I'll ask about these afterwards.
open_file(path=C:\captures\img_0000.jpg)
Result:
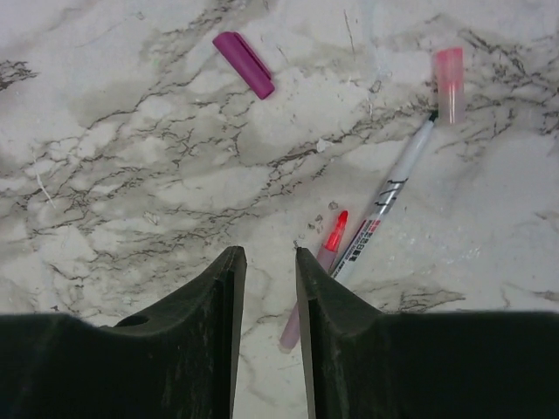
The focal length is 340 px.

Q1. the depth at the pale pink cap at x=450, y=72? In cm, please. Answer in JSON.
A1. {"estimate_cm": 18.5}

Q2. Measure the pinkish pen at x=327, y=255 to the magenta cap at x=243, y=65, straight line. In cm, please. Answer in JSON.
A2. {"estimate_cm": 12.2}

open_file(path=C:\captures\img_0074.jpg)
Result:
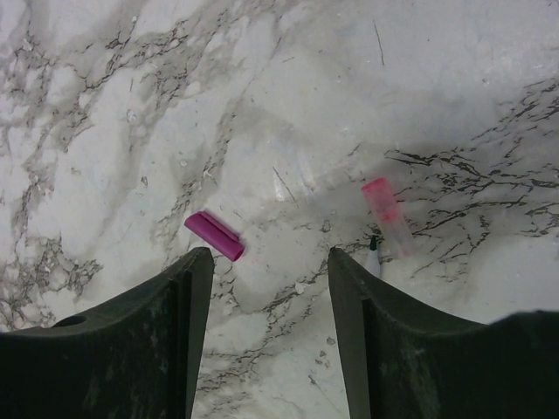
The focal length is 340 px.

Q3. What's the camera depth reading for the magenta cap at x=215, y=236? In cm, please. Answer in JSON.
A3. {"estimate_cm": 21.6}

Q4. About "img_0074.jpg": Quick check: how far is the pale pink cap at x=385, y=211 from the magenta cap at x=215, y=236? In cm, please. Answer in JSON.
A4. {"estimate_cm": 10.5}

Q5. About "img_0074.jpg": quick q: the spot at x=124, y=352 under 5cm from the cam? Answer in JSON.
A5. {"estimate": false}

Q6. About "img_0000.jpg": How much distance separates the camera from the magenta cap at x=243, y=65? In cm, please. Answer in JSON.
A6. {"estimate_cm": 19.0}

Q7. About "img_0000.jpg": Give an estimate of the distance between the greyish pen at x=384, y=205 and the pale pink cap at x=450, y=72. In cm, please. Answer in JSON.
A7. {"estimate_cm": 8.1}

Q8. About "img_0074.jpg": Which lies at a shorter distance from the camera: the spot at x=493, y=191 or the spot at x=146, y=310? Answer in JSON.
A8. {"estimate": "spot at x=146, y=310"}

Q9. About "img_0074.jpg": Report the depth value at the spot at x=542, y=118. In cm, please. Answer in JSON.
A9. {"estimate_cm": 13.4}

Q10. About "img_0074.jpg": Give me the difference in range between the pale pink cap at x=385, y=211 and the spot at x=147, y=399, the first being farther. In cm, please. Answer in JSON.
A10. {"estimate_cm": 9.1}

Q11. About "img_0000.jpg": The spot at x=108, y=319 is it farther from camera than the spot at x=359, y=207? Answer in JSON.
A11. {"estimate": true}

